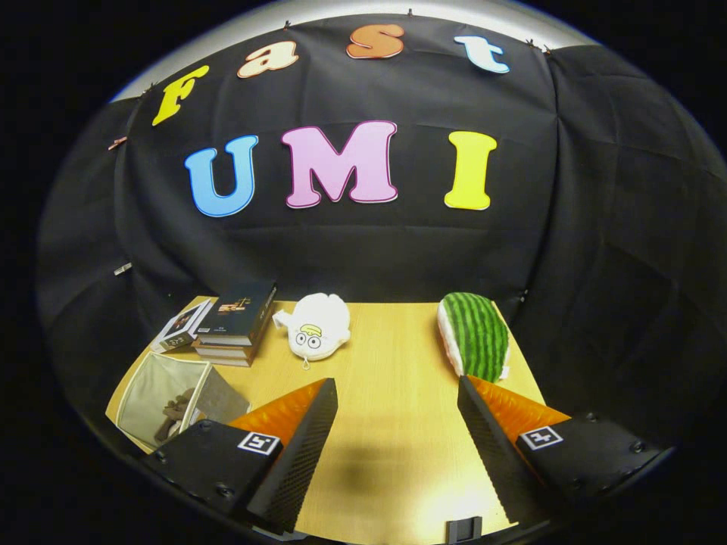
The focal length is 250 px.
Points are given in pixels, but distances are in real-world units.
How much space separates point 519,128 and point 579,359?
974 mm

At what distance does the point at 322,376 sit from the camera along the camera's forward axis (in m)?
0.512

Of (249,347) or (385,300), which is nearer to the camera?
(249,347)

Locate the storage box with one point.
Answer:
[170,404]

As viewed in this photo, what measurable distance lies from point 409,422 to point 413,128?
0.885 m

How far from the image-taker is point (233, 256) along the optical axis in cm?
87.3

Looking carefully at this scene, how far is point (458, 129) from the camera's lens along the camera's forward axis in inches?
24.77

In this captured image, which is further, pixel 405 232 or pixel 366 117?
pixel 405 232

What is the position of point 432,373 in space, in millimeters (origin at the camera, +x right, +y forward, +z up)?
(144, 487, -255)

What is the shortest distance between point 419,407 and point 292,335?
33.5cm

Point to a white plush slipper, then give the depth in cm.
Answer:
(316, 327), 54.9 cm

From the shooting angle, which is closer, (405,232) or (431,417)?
(431,417)

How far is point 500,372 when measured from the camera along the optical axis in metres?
0.386

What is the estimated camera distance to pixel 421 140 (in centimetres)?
66.2

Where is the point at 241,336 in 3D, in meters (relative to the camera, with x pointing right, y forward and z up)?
(-0.280, 0.499, -0.160)

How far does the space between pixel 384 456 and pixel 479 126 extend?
1027 millimetres

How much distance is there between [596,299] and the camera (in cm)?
53.0

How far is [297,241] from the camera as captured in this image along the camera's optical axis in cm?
84.4

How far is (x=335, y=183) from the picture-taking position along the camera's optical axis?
74.8 cm

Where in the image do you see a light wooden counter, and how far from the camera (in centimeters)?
(392,424), 37.8 centimeters
